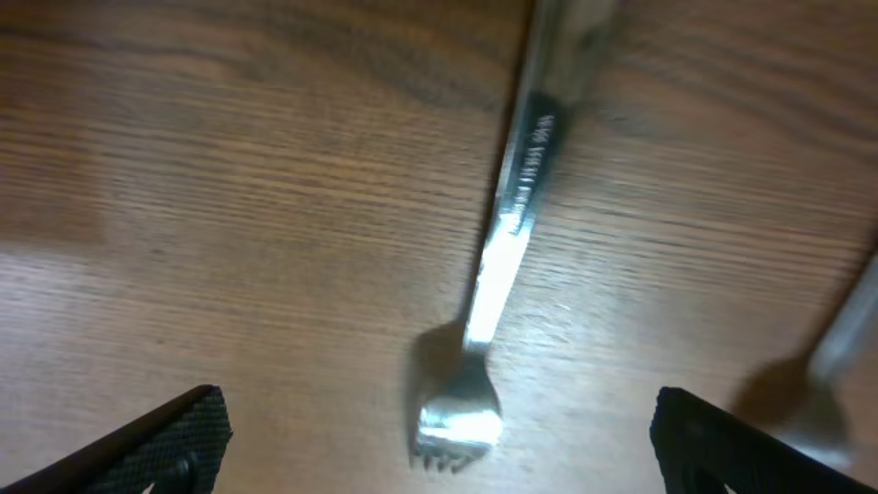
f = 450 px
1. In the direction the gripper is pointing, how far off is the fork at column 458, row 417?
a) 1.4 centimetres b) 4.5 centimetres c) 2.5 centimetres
b
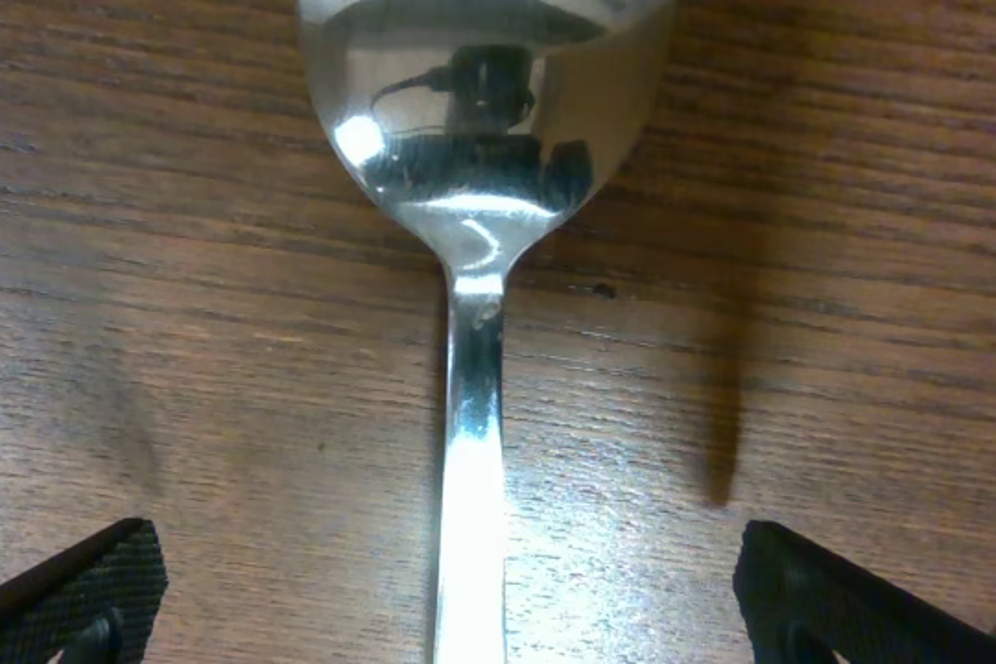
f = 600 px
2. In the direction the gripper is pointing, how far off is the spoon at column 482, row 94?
0.6 centimetres
